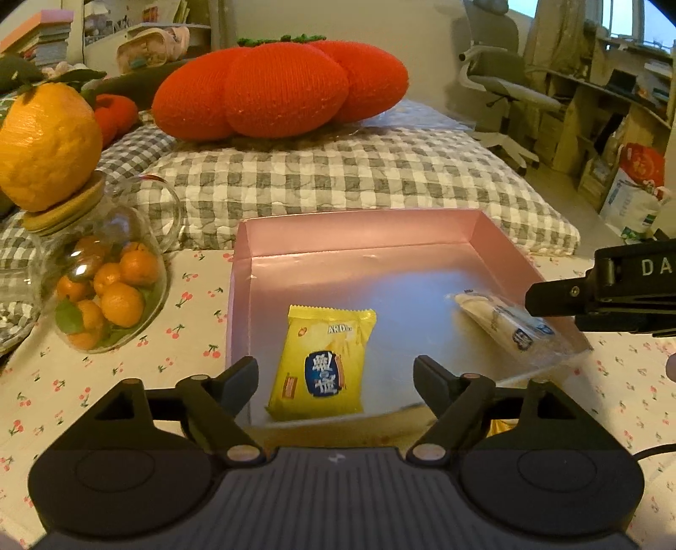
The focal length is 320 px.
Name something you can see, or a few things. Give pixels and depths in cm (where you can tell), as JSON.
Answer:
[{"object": "clear-wrapped white snack", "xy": [503, 324]}, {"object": "checked quilt", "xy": [338, 178], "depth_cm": 31.1}, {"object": "shallow pink box", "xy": [359, 229], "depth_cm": 30.4}, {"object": "red plush cushion", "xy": [275, 89], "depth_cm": 26.3}, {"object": "yellow snack packet", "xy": [323, 364], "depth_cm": 19.0}]

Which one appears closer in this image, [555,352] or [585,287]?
[585,287]

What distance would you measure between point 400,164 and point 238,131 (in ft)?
0.598

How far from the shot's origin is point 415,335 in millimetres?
240

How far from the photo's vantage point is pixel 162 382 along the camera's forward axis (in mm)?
200

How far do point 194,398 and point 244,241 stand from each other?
0.209 m

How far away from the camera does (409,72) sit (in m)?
1.655

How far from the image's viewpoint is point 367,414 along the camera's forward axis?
145mm

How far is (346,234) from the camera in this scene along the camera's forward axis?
1.002 ft

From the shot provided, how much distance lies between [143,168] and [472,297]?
0.507m

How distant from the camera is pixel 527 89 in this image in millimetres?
1193

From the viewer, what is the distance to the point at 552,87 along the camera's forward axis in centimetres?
147.1

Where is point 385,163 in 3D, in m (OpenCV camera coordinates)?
(0.055, -0.136, 0.325)

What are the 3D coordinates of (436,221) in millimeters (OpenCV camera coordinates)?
(106, -69, 311)

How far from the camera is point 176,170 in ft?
0.984

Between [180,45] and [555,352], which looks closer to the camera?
[555,352]

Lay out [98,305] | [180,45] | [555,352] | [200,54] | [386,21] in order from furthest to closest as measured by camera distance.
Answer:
[386,21] > [200,54] > [180,45] > [98,305] > [555,352]

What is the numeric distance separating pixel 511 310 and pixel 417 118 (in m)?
0.430
